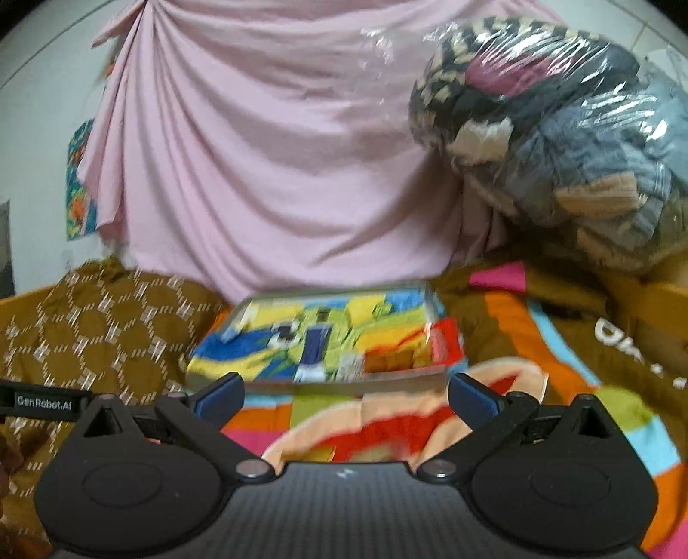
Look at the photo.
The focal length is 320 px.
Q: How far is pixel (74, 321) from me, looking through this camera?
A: The range from the camera to pixel (74, 321) is 40.4 centimetres.
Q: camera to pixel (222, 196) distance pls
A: From the lens, pixel (222, 196) is about 62.0 centimetres away.
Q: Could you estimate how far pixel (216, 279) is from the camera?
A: Pixel (216, 279) appears at a camera distance of 60.7 centimetres.
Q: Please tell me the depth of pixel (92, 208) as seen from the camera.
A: From the viewpoint of this photo, pixel (92, 208) is 67.3 centimetres away.
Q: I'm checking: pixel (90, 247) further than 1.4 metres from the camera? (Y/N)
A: N
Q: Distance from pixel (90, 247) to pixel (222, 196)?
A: Between pixel (222, 196) and pixel (90, 247), the distance is 48.9 centimetres.
